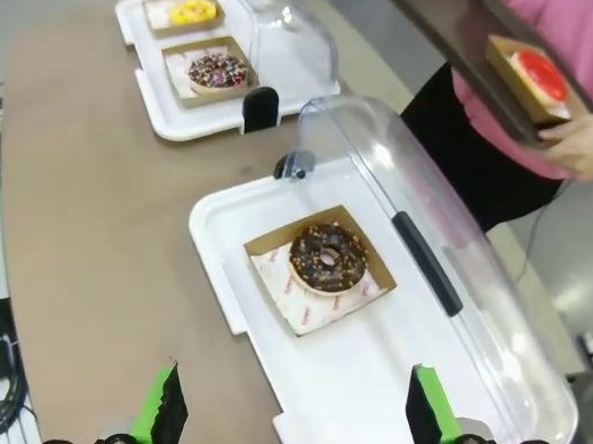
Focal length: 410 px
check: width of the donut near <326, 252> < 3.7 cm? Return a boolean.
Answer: false
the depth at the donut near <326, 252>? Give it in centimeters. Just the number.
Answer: 49.9
